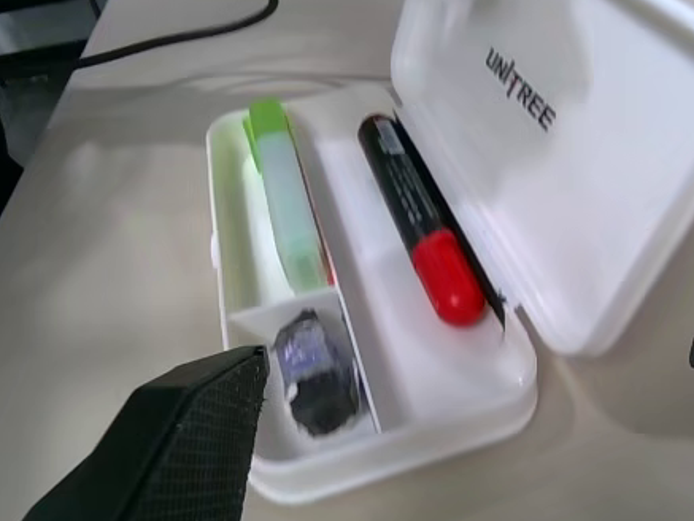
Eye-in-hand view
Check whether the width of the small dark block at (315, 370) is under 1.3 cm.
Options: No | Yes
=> No
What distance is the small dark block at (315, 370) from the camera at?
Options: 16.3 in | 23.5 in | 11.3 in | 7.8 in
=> 7.8 in
